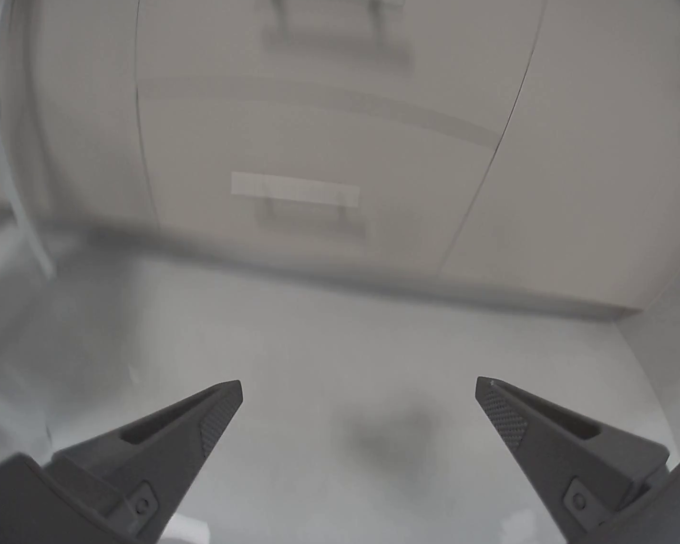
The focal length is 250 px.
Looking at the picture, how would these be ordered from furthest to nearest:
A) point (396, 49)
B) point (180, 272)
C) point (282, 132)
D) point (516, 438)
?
point (180, 272)
point (282, 132)
point (396, 49)
point (516, 438)

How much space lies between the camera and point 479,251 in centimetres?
34.1

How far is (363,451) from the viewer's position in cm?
26.3

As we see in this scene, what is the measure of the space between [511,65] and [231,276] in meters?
0.521

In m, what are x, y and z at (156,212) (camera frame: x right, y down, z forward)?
(-0.291, -0.090, 0.331)

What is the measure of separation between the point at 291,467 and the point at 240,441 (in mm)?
67

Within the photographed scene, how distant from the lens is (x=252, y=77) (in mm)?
210

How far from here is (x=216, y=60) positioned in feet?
0.642

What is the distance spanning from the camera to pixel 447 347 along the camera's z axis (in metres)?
0.403

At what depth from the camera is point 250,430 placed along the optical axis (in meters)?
0.260

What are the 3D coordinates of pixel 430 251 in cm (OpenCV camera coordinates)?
(13.4, -2.9, 34.9)

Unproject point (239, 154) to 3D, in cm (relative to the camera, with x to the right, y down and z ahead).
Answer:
(-12.4, -14.1, 27.0)

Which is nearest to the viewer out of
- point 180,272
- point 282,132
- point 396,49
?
point 396,49

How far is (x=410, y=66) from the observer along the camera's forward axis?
0.638 ft

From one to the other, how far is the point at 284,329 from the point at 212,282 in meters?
0.167

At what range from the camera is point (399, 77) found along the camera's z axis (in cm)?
20.3

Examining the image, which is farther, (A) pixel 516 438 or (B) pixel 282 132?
(B) pixel 282 132

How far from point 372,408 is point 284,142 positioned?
0.352m

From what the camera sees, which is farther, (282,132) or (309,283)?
(309,283)

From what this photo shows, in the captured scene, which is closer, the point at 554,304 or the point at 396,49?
the point at 396,49

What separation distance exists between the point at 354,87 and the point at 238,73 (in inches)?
5.00

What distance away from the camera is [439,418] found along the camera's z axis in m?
0.306
